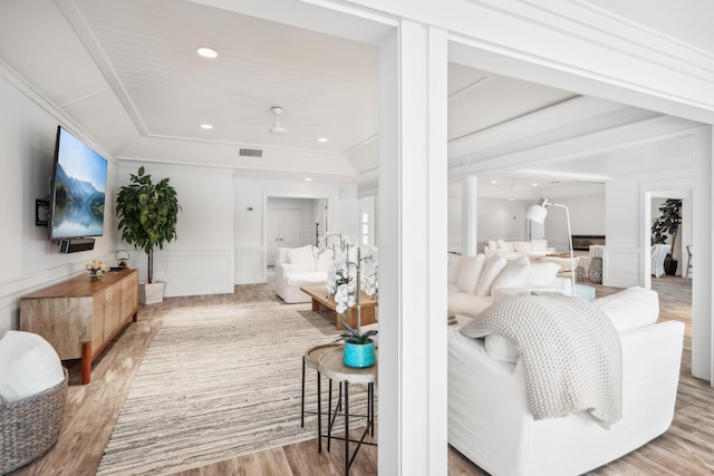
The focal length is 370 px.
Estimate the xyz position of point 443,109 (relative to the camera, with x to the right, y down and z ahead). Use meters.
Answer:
(0.33, -0.49, 1.42)

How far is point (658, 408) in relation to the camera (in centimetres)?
208

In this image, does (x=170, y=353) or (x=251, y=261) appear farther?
(x=251, y=261)

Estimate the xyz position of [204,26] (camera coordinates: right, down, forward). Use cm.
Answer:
(-101, -141, 248)

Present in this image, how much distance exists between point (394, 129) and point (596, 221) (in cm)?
1174

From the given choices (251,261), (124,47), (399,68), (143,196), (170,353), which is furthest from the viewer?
(251,261)

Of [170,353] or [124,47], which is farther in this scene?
[170,353]

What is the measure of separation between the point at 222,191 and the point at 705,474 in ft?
22.5

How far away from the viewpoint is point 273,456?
6.50 ft

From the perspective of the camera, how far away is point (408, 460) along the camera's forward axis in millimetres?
1372

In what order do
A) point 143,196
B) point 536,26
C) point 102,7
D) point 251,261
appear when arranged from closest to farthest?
point 536,26
point 102,7
point 143,196
point 251,261

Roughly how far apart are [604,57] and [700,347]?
2.59 meters

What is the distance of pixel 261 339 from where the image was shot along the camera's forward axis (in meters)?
4.02

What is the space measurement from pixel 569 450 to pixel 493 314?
71cm

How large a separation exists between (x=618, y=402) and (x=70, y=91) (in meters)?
4.46

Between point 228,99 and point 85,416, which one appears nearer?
point 85,416

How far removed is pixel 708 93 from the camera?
2348 mm

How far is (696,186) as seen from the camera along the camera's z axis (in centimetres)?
298

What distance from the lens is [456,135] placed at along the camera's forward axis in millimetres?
4910

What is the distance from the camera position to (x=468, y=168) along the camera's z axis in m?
5.52

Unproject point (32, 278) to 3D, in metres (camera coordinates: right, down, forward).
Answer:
(-2.62, 0.32, 3.01)

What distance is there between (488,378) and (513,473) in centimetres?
40

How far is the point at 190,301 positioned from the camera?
19.9 feet
